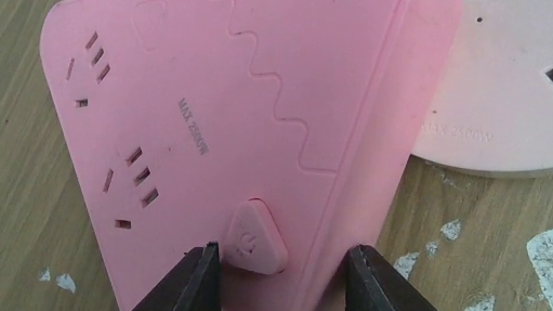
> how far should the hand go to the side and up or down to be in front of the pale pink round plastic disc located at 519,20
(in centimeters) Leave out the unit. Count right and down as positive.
[5.7, -5.0]
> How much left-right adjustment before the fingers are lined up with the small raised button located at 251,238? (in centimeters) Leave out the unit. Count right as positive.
-0.6
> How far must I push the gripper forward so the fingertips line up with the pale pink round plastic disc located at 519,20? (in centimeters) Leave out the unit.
3.0
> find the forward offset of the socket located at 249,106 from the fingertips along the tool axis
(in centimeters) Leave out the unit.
1.2
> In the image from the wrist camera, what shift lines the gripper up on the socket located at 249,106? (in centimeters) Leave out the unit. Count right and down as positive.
[-0.7, -3.6]
